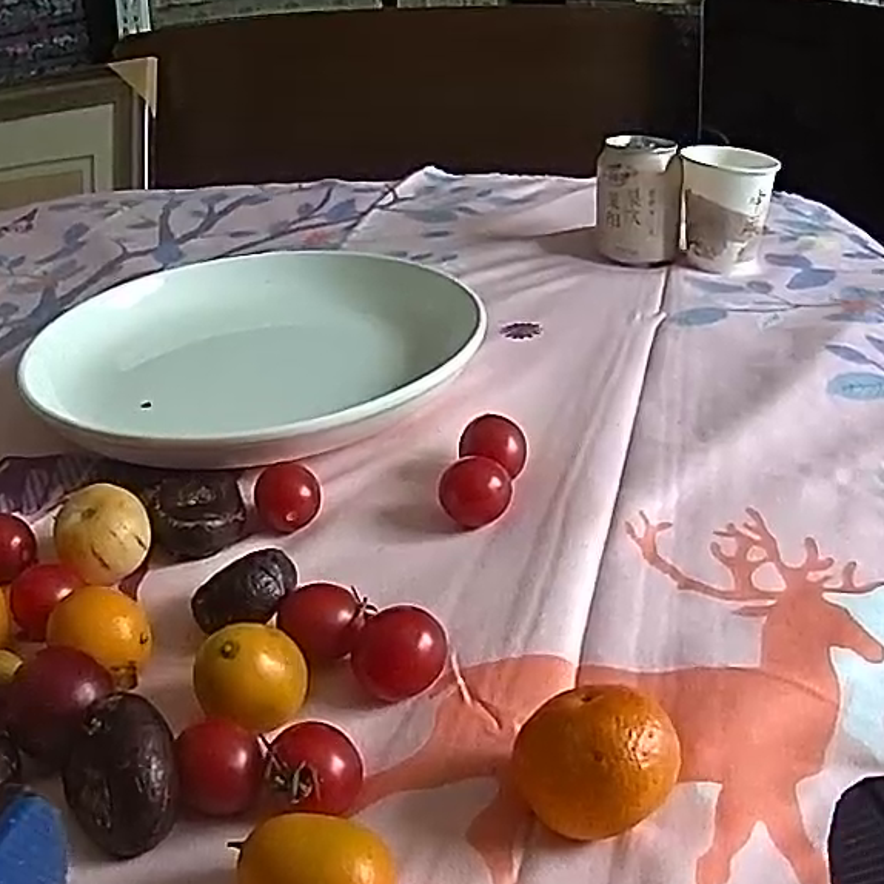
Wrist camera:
If the paper cup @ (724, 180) and the small orange fruit @ (596, 756) were lined up directly in front of the lens without changing how far each is from it, which would be at least partly hidden, the paper cup or the small orange fruit @ (596, 756)?
the paper cup
Placing a thin print of this photo face down on a lightbox and looking down through the paper, which side would the paper cup appear on: left or right?
left
Cutting the print down the middle and keeping only the left piece, would you still have most of the paper cup?
no
After exchanging the positions of the paper cup and the small orange fruit @ (596, 756), would the camera see the small orange fruit @ (596, 756) as the more distant of the two?
yes
If you scatter-plot the objects' pixel coordinates on matplotlib's default y-up axes without inverting them, which of the paper cup or the small orange fruit @ (596, 756) is plotted higher?
the small orange fruit
